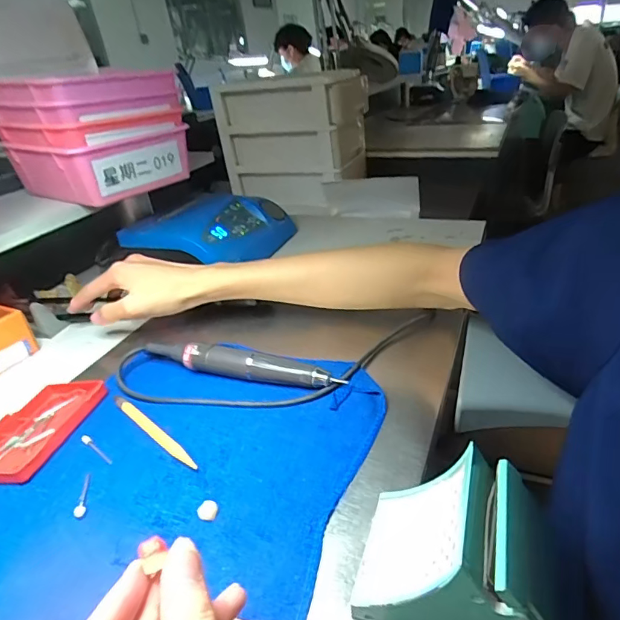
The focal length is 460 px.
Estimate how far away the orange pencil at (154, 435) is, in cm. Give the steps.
Edge pixels: (114, 397), (197, 469)
Actual size parallel to the image plane ≈ 9.1 cm
Size in pixels = √((197 − 114)² + (469 − 397)²) = 110 px
Depth = focal length × actual size / size in pixels = 460 × 9.1 / 110 = 38.1 cm
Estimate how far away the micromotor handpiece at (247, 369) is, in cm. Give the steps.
Edge pixels: (145, 348), (347, 381)
Actual size parallel to the image plane ≈ 19.4 cm
Size in pixels = √((347 − 145)² + (381 − 348)²) = 205 px
Depth = focal length × actual size / size in pixels = 460 × 19.4 / 205 = 43.5 cm
